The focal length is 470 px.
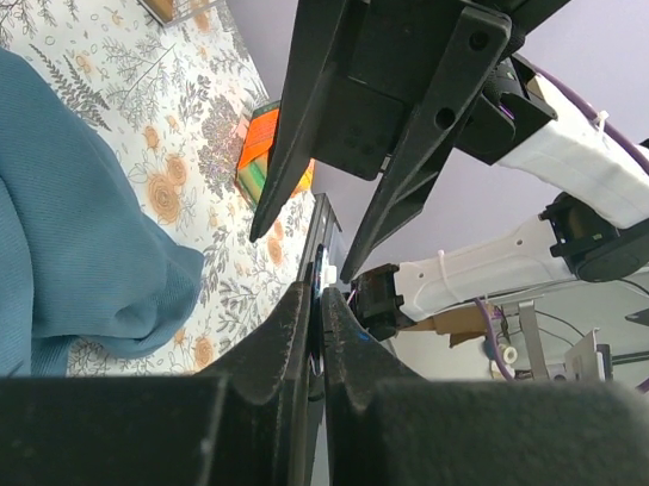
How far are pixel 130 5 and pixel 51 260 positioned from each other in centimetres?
30.9

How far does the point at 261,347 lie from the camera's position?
0.092 meters

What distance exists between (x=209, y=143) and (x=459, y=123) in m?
0.351

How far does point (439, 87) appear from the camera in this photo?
0.196 metres

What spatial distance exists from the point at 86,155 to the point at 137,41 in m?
0.232

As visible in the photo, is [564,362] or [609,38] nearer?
[609,38]

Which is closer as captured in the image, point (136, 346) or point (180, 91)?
point (136, 346)

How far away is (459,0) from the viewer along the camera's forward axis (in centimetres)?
19.1

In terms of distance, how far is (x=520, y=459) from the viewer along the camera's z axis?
0.030 meters

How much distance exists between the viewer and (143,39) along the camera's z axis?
1.431 feet

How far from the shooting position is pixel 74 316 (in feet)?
0.779

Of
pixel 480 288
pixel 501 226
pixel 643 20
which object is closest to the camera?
pixel 480 288

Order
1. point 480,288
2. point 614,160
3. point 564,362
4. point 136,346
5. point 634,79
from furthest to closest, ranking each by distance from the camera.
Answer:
point 564,362
point 634,79
point 480,288
point 614,160
point 136,346

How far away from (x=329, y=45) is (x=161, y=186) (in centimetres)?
25.8

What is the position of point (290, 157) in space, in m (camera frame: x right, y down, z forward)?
(-0.015, -0.037, 0.201)

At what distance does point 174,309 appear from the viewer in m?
0.335

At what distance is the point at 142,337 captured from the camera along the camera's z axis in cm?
30.0

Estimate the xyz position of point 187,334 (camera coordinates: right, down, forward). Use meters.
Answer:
(-0.116, 0.077, 0.397)

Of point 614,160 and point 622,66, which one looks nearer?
point 614,160

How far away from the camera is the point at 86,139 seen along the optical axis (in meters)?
0.249

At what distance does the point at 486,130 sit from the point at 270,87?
51.2 cm

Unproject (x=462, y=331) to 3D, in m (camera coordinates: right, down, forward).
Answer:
(0.323, 0.208, 1.101)

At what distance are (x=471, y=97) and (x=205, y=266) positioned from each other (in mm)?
318
